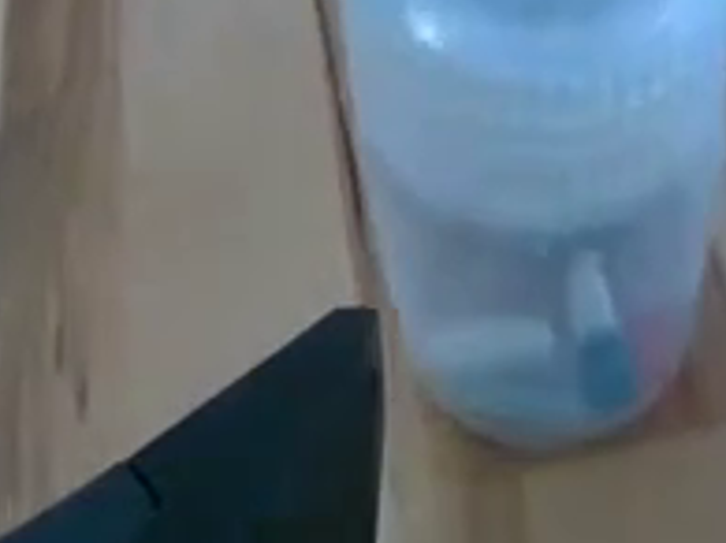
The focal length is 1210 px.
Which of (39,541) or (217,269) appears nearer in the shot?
(39,541)

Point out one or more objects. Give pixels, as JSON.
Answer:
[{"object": "upright clear white-capped medicine bottle", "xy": [530, 117]}]

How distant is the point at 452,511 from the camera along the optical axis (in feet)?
0.424

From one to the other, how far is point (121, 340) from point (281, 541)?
0.074 m

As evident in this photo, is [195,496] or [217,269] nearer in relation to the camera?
[195,496]

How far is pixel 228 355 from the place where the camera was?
142mm

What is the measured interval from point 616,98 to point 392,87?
0.69 inches

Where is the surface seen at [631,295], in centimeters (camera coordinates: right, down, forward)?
(2.5, 0.2, 10.9)

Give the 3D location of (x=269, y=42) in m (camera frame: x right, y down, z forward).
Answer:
(-0.012, -0.032, 0.167)

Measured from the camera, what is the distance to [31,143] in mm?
163

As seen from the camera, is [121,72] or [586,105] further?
[121,72]

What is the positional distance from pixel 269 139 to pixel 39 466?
0.048 metres

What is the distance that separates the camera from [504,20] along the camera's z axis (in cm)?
8.6

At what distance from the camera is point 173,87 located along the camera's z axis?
0.165 metres

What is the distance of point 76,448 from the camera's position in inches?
5.46

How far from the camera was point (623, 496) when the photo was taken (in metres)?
0.127

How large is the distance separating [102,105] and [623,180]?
0.092 m

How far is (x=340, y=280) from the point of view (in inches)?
5.73
